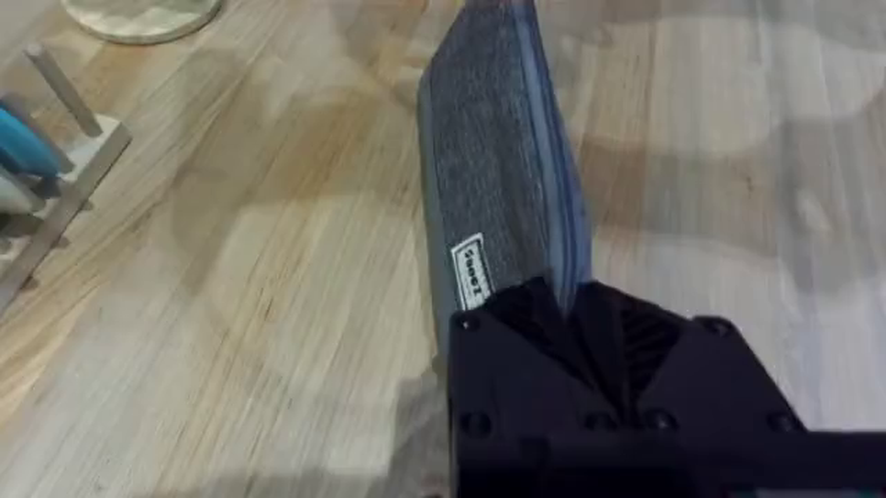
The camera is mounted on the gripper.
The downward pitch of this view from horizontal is 60 degrees.
